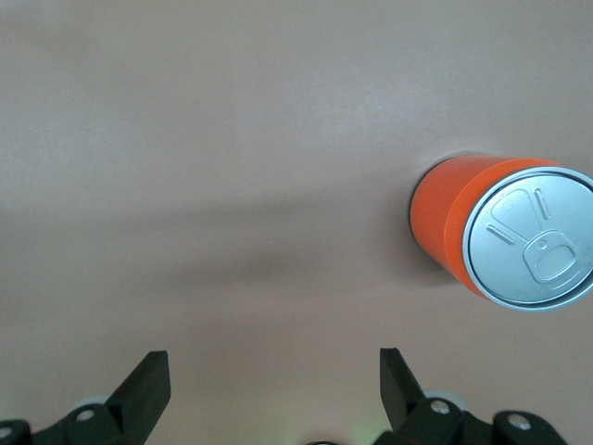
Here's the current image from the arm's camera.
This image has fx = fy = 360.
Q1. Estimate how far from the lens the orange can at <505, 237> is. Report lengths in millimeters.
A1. 391 mm

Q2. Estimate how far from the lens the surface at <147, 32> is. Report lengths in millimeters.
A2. 559 mm

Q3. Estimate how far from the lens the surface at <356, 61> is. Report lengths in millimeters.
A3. 554 mm

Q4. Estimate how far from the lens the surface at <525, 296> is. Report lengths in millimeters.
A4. 406 mm

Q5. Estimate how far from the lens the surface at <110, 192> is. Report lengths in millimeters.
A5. 617 mm

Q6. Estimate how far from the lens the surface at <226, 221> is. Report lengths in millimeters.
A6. 619 mm

